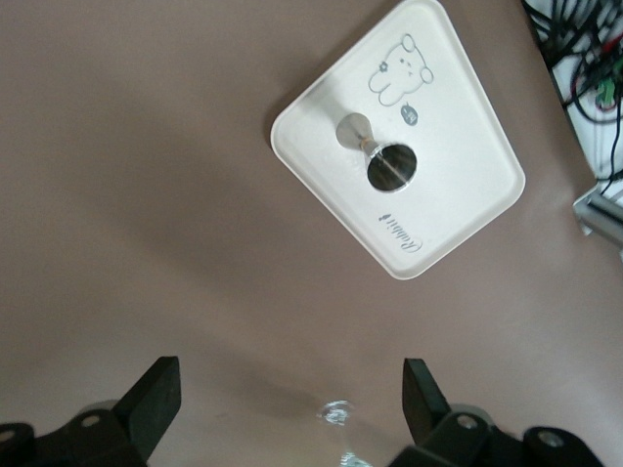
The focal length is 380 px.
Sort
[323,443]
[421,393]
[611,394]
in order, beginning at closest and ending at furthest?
[421,393]
[323,443]
[611,394]

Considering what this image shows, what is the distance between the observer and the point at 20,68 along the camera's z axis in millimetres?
335

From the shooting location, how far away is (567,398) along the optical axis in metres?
0.90

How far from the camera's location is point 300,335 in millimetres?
587

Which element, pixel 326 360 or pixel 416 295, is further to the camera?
pixel 326 360

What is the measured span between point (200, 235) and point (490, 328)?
539 millimetres

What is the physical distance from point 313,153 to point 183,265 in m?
0.21

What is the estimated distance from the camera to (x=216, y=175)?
424 mm

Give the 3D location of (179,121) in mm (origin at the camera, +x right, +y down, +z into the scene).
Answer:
(-134, -114, 386)

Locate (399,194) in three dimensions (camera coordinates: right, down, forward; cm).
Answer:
(11.3, -5.0, 48.8)

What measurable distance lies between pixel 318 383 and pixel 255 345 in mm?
157

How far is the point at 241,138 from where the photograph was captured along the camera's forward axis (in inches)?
16.08

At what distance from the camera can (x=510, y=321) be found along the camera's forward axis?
2.244 ft

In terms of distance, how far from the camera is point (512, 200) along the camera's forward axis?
0.53 meters

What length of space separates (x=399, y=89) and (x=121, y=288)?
409 mm

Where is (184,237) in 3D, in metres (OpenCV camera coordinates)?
(-0.152, 0.005, 0.455)

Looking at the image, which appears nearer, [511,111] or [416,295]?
[511,111]

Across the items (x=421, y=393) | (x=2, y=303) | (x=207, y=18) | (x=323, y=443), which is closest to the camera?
(x=421, y=393)

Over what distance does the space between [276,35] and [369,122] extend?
13.4cm

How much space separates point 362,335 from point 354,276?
0.422ft

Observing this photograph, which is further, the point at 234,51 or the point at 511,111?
the point at 511,111

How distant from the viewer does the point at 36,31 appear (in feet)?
1.06

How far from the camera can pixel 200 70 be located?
0.37 meters
